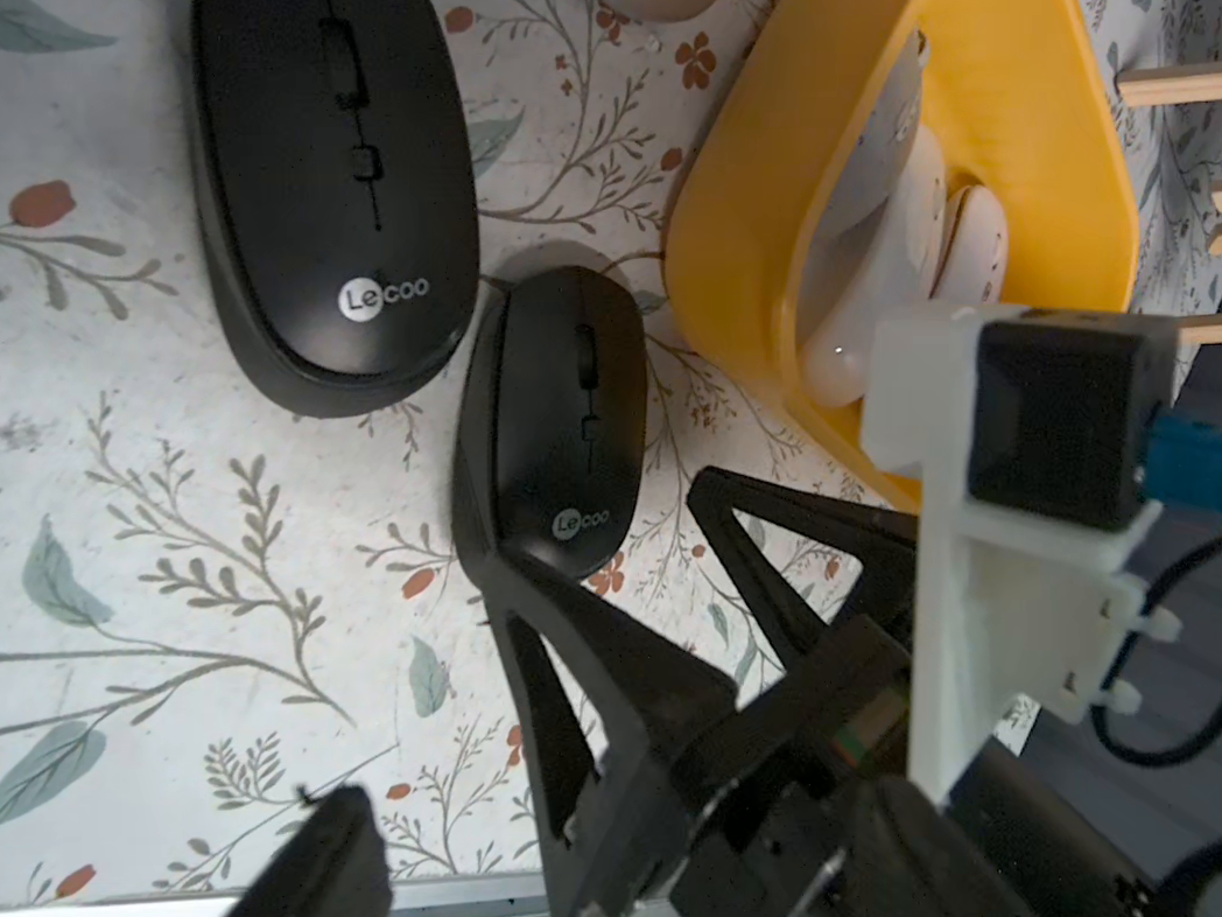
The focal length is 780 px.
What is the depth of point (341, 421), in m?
0.204
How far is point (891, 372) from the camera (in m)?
0.147
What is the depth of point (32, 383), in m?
0.160
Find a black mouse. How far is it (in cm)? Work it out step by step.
Location: (329, 113)
Opposite edges: (197, 194), (468, 156)
Apparent size = √((468 - 197)² + (194 - 156)²) = 274 px
Actual size ≈ 5.6 cm
Depth = focal length × actual size / apparent size = 780 × 5.6 / 274 = 15.9 cm
